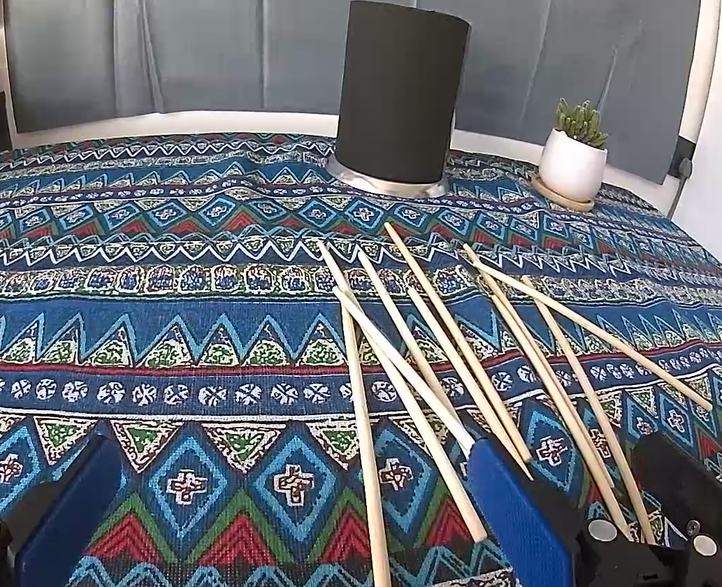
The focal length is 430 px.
What depth would a depth sensor at the camera report for the patterned worktop at 13,318? (in centimeters) No need to be exact.
Answer: Around 17 cm.
Give me the range from the camera to the surface at 597,168. (in centimeters) No need to be exact.
Answer: Around 42 cm.
The surface at 545,216: how much farther than the surface at 510,518? (in centimeters) No need to be exact.
Answer: Around 29 cm.
I want the one farther from the camera, the surface at 282,349 or the surface at 518,505.
Answer: The surface at 282,349.
Tell me how far into the scene the surface at 320,483 sits, measured from the camera. (in centimeters) No need to be exact.
Answer: Around 14 cm.
